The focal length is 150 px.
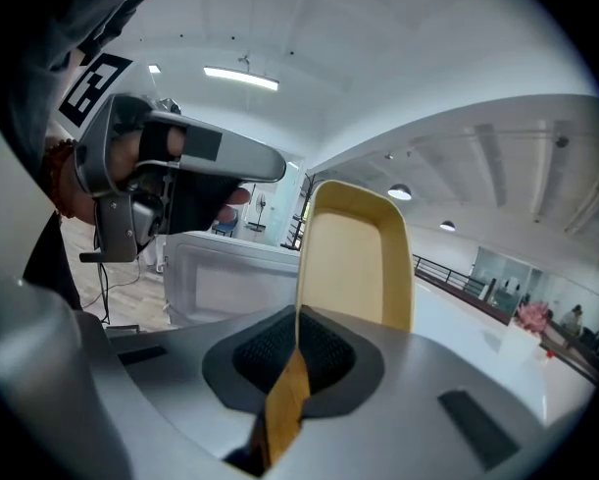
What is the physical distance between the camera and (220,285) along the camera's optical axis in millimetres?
284

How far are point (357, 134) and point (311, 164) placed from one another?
1.56 metres

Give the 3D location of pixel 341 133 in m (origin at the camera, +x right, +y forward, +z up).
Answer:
(0.678, 2.000, 1.679)

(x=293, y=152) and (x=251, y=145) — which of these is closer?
(x=251, y=145)

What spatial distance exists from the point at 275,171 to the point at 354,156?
2.26 meters

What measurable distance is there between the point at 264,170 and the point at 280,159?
0.056 feet

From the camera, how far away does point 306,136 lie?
2.94m

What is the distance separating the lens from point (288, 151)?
2945mm

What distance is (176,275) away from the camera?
0.24 m

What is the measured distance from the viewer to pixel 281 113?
8.627 feet

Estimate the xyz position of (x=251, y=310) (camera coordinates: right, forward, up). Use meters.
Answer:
(-0.115, 0.330, -0.171)

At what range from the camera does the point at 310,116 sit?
2.78m

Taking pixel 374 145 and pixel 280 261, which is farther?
pixel 374 145

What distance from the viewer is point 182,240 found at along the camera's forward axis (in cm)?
22.8

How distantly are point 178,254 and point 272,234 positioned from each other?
3.58 meters

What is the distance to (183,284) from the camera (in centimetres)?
25.1

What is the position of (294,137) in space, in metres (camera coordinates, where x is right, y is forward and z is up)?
(-0.103, 2.887, 2.266)

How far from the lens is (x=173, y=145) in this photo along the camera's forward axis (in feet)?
0.22

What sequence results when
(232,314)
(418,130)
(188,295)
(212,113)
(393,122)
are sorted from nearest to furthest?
(188,295) < (232,314) < (418,130) < (393,122) < (212,113)

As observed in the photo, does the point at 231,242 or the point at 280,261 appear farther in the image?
the point at 280,261

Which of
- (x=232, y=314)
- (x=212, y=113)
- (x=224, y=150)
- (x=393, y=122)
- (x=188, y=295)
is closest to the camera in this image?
(x=224, y=150)

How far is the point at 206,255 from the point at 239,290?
10.5 centimetres

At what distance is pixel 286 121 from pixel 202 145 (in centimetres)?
369.7
